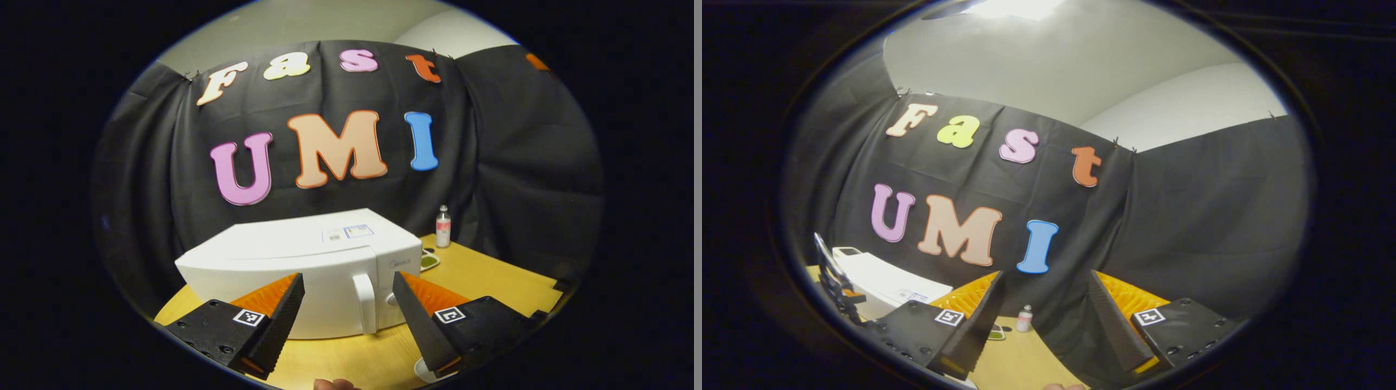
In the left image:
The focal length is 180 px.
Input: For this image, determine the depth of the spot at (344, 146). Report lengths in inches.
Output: I'd say 23.8 inches.
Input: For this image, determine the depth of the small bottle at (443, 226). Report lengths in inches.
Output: I'd say 22.6 inches.
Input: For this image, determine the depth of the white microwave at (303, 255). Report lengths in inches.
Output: I'd say 8.7 inches.
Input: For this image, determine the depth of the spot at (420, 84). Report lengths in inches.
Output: I'd say 24.1 inches.
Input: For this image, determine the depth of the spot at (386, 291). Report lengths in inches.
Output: I'd say 8.4 inches.
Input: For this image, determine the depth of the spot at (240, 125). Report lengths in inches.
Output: I'd say 21.7 inches.
